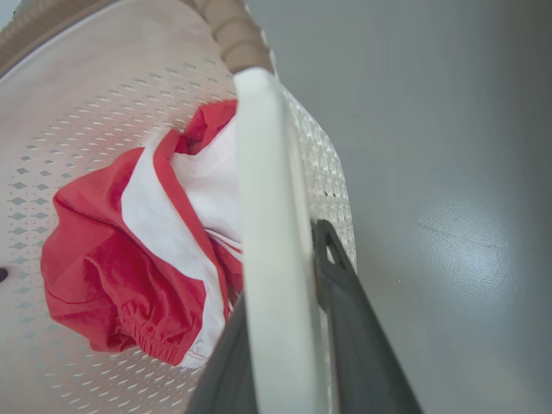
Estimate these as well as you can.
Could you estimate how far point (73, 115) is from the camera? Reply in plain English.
Roughly 17.7 cm.
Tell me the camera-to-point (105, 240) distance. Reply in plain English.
Roughly 18.9 cm.
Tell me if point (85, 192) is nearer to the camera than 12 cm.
Nope
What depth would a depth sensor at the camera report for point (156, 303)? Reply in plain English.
That's 18.9 cm.
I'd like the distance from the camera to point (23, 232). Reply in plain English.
Approximately 21.4 cm.
